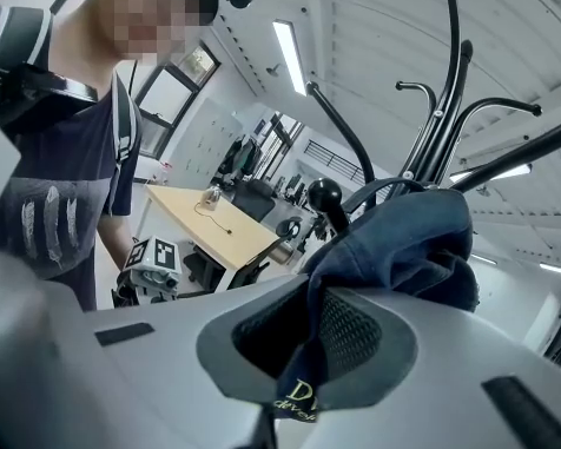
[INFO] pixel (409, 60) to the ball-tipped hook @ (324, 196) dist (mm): 1936
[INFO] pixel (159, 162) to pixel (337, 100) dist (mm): 3210
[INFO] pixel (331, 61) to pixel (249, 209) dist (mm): 2124
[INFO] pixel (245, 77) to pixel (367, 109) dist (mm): 2546
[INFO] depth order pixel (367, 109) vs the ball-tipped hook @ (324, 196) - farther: pixel (367, 109)
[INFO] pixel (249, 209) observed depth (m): 2.33
